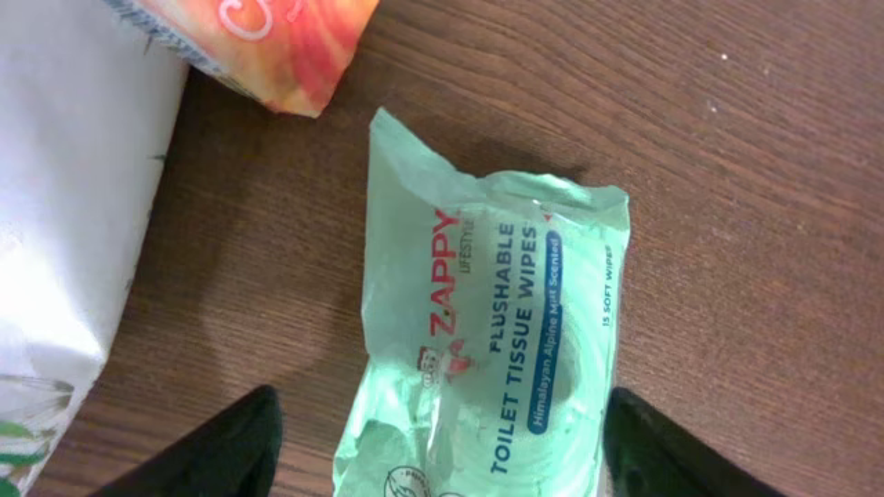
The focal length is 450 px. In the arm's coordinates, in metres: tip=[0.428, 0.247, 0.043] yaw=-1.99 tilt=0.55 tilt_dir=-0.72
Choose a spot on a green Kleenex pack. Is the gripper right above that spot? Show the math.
Green Kleenex pack: pixel (495, 249)
Where the gripper would land: (425, 394)
Gap right in the picture ≈ 0.015 m
Gap up in the picture ≈ 0.036 m
Picture right, in the arm's axes = (cos(yaw), sin(yaw)) = (cos(-1.99), sin(-1.99)) = (-0.407, -0.913)
Picture up, in the arm's axes = (-sin(yaw), cos(yaw)) = (0.913, -0.407)
Move = gap right × picture right + gap up × picture up = 0.015 × (-0.407, -0.913) + 0.036 × (0.913, -0.407) = (0.027, -0.028) m
New position = tip + move = (0.428, 0.247) + (0.027, -0.028) = (0.455, 0.219) m
Distance to move = √(0.027² + (-0.028)²) = 0.039 m
Lined up (within 0.02 m)? 0.039 ≥ 0.02, so no
